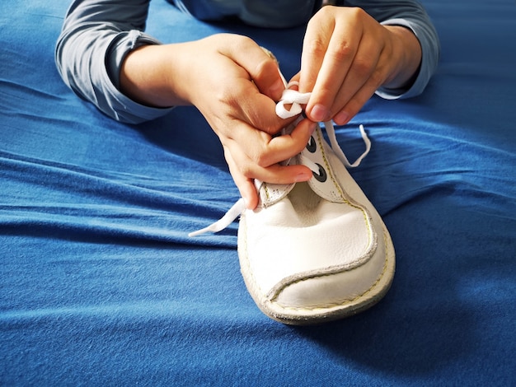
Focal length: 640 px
Edge to edge, how wide is the shoe sole (cm)? Roughly is fine. Return JSON.
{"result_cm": 7}

Does the shirt cuff at (113, 79) surpass 3 cm in width? Return JSON.
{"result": true}

For the white shoe at (312, 239) and the shirt cuff at (113, 79), which is farther from the camera? Return JSON.
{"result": "shirt cuff"}

